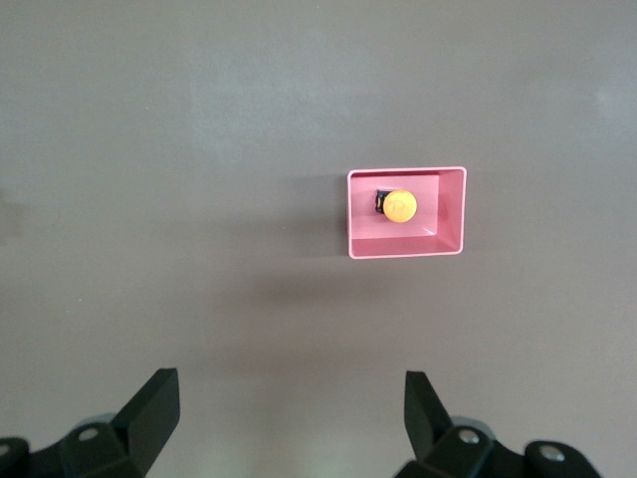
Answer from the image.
Fingertips to the yellow button at <399, 206>, what's the distance?
[A] 0.18 m
[B] 0.32 m
[C] 0.05 m
[D] 0.10 m
=> B
Looking at this frame, how far are the fingertips from the pink bin at <434, 233>?
[A] 0.43 m
[B] 0.64 m
=> A
